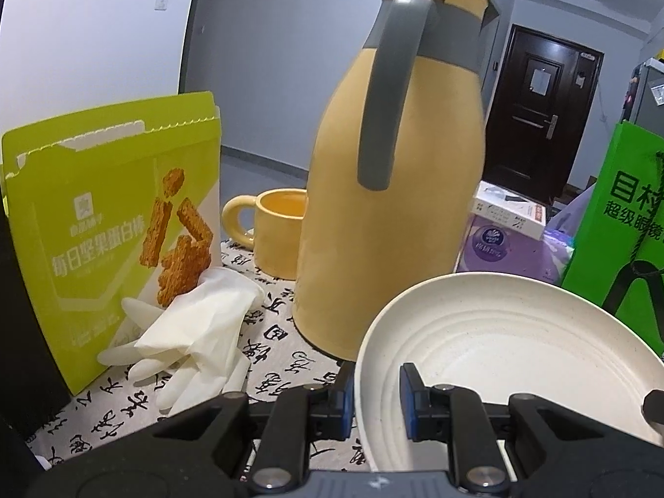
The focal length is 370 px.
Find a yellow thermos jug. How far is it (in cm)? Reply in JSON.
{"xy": [361, 218], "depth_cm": 24.7}
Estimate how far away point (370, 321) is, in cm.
28.9
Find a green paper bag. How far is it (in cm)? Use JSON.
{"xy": [658, 216], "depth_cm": 31.2}
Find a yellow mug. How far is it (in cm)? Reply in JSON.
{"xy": [274, 238], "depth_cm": 37.8}
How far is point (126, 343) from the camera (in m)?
0.245
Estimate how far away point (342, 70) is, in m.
2.485
